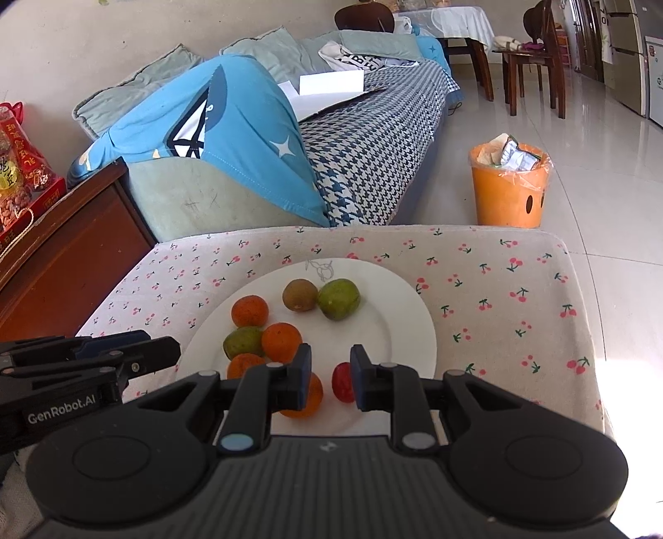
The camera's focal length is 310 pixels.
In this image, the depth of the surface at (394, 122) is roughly 66.6 cm.
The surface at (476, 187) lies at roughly 62.5 cm from the camera.
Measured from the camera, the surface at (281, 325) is 22.3 cm away.
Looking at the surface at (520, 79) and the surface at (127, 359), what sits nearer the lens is the surface at (127, 359).
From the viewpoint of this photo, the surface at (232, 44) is 83.9 cm away.
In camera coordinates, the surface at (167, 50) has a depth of 73.7 cm.
